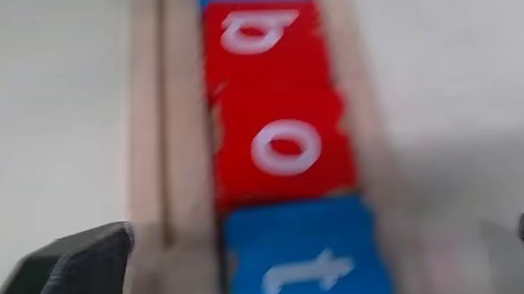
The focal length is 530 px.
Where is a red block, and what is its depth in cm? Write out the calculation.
Position in the image: (282, 144)
Edges: (216, 152), (344, 132)
Size in the image = sqrt((344 - 216)^2 + (152 - 132)^2) = 130 px
Real size: about 2.8 cm
Distance = focal length * real size / size in the image = 530 * 2.8 / 130 = 11.4 cm
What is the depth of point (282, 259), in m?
0.099
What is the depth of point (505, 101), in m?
0.138
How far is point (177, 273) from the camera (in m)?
0.110
